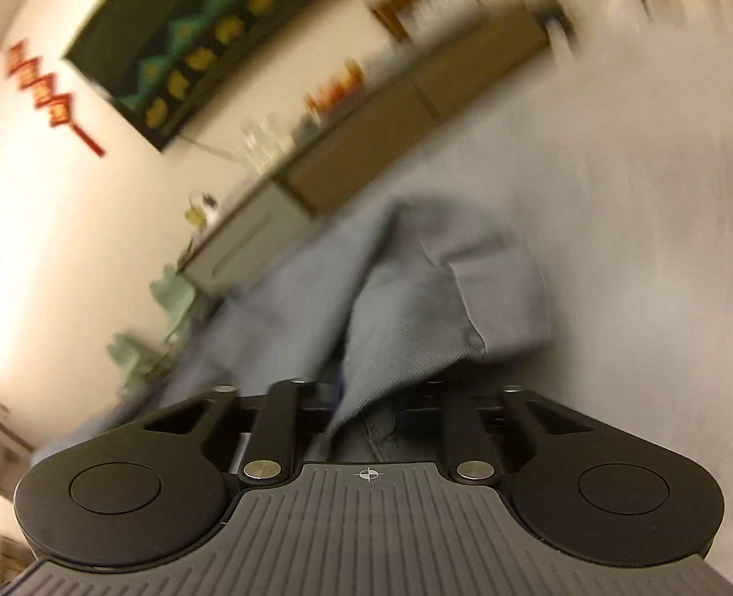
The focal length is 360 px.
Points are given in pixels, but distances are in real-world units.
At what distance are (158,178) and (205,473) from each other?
190.4 cm

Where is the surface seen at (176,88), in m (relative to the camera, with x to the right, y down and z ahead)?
(-0.840, -0.905, 1.220)

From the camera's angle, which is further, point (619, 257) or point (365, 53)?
point (365, 53)

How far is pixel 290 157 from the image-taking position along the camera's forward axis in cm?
125.6

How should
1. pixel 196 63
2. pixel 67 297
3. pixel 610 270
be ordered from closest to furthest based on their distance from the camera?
1. pixel 610 270
2. pixel 196 63
3. pixel 67 297

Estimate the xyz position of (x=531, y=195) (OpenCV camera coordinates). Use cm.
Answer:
(15.6, -9.7, 30.8)

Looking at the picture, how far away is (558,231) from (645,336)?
126 millimetres

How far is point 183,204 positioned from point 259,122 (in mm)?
587

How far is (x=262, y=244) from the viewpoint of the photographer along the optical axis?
4.656 ft

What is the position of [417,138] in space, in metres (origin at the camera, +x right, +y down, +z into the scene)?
(0.176, -0.557, 1.164)

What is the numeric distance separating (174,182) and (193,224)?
0.24 metres

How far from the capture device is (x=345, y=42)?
1.22 metres

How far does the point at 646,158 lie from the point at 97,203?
226.7 centimetres

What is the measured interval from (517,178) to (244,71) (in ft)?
4.61

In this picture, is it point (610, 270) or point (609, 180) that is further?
point (609, 180)

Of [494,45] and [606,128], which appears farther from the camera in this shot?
[494,45]

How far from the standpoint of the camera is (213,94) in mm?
1277

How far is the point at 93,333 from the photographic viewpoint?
209.6cm

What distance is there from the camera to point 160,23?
1.00m

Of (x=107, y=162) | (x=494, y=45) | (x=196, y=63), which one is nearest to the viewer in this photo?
(x=494, y=45)

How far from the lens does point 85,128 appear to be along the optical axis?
1320 mm

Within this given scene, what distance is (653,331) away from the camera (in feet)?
0.49

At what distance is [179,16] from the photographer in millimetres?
1001
